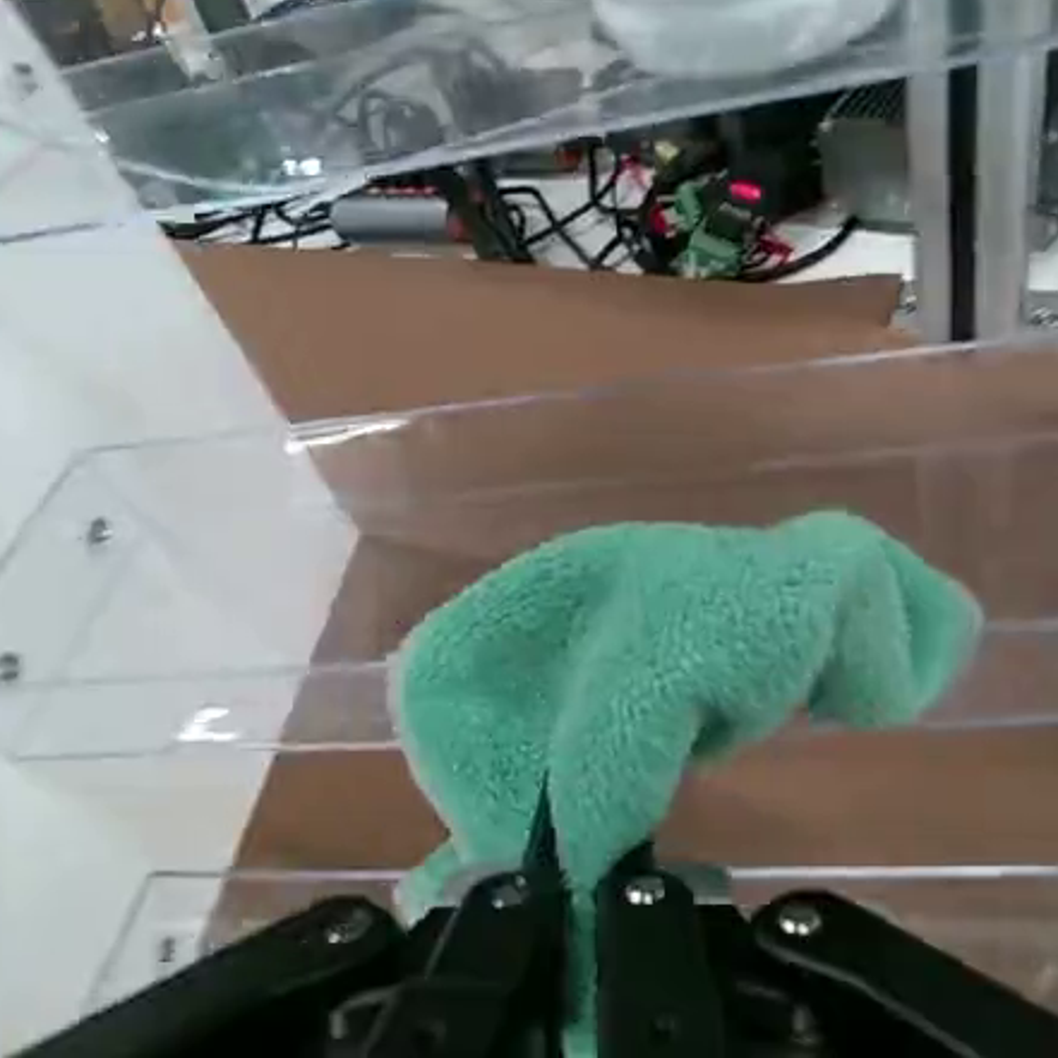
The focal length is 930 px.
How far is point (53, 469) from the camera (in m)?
0.24
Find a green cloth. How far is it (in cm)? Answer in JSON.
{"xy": [632, 651], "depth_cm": 13.3}
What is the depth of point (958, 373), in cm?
37.6
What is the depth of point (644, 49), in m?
0.18
